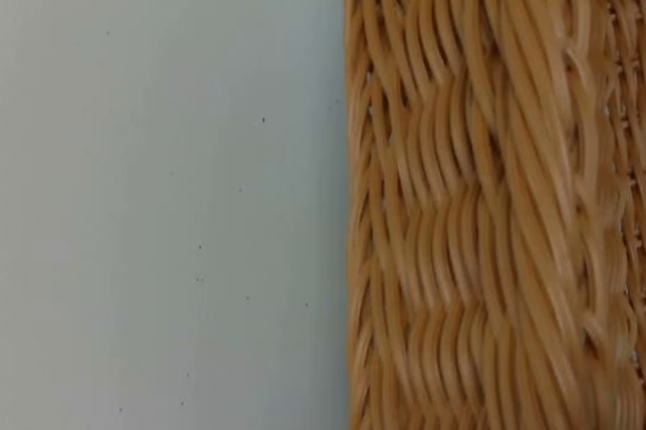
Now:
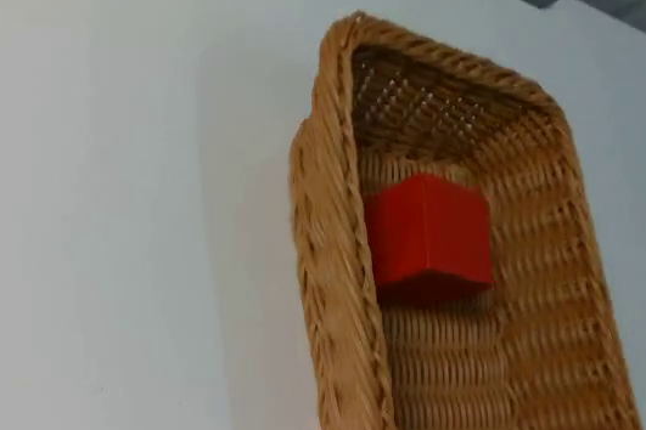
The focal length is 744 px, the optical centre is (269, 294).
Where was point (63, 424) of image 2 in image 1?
out of view
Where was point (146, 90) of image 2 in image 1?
out of view
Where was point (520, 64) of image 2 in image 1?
out of view
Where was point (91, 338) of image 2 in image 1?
out of view
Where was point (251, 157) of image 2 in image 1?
out of view
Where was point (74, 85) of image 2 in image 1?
out of view
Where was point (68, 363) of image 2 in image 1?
out of view
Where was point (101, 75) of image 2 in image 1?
out of view
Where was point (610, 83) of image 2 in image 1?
out of view
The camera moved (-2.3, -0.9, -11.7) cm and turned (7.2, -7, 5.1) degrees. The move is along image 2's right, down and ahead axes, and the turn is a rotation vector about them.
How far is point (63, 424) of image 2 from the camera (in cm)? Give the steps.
In image 1: out of view, so can't triangulate
Depth by eye ≈ 30.3 cm
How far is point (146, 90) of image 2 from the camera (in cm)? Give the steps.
In image 1: out of view, so can't triangulate
Depth by eye ≈ 37.5 cm
